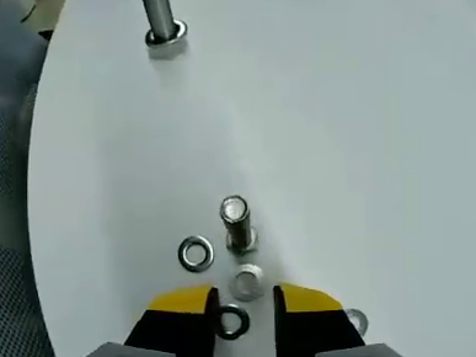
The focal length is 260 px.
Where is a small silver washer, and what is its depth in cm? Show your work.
Position in the image: (194, 240)
Opposite edges: (183, 241), (208, 266)
Apparent span = √((208 − 183)² + (266 − 241)²) = 35 px
Real span ≈ 2.0 cm
Depth = focal length × real span / apparent span = 260 × 2.0 / 35 = 14.9 cm
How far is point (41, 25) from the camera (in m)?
2.101
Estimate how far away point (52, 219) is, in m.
0.153
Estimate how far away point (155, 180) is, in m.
0.159
